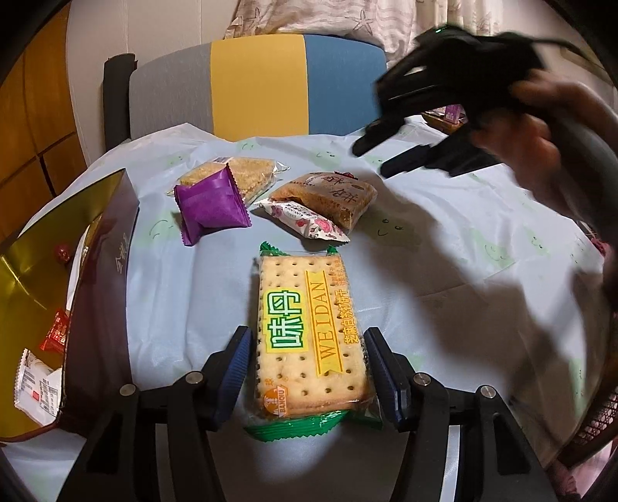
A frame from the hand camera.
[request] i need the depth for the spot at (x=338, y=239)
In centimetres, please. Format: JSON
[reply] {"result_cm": 18.0}
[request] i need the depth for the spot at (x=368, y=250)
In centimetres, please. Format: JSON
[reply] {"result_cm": 17.9}
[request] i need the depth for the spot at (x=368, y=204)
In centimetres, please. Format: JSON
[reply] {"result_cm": 20.7}
